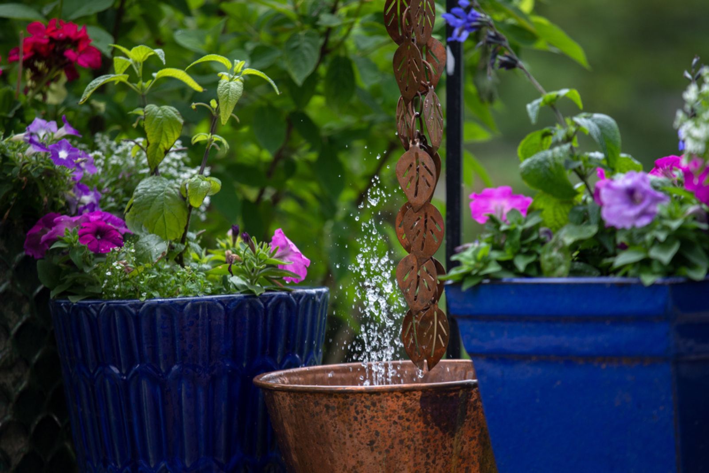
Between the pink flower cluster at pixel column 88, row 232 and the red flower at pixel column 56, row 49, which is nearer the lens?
pink flower cluster

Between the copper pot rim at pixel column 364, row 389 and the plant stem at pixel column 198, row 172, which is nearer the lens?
copper pot rim

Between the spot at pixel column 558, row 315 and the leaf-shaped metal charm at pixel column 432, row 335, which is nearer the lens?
spot at pixel column 558, row 315

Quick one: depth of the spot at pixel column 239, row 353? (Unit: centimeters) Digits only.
131.5

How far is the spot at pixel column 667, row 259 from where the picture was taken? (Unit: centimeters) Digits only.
100.6

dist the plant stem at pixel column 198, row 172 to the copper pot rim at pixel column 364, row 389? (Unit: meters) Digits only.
0.402

